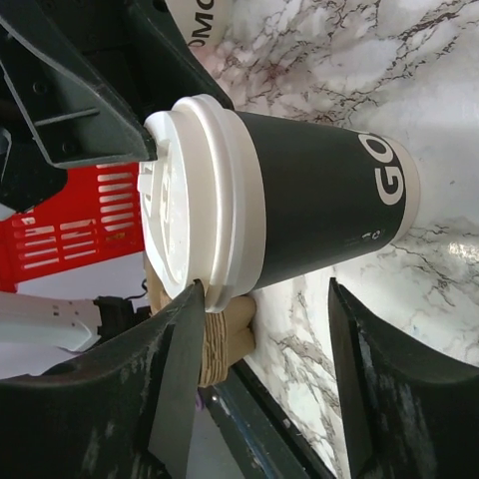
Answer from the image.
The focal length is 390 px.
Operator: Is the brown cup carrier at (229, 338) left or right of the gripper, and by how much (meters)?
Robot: It comes to 0.048 meters left.
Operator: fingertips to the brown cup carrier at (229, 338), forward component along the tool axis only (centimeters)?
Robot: Something like 9.0 centimeters.
